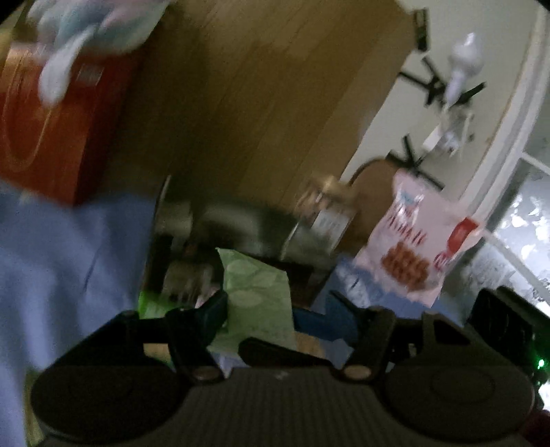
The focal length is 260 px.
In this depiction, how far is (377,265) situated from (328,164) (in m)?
0.243

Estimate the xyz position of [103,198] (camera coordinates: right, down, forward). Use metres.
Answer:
(-0.260, -0.054, 0.305)

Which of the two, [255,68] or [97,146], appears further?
[255,68]

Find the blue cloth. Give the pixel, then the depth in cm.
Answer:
(62,261), 18.9 cm

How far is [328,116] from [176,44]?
0.287 meters

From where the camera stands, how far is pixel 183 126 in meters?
0.365

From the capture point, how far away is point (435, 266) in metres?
0.459

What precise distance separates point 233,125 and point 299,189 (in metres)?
0.163

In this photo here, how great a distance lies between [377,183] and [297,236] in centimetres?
25.2

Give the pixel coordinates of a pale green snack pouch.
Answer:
[256,295]

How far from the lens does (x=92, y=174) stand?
0.289m

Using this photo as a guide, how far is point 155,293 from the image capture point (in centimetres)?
22.6

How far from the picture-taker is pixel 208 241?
21.7 cm

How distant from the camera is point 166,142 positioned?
14.57 inches

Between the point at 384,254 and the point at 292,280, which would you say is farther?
the point at 384,254

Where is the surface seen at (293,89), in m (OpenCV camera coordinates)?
(0.020, -0.240, 0.372)

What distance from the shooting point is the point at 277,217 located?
372mm

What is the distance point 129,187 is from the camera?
0.365 m

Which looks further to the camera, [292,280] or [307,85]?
[307,85]
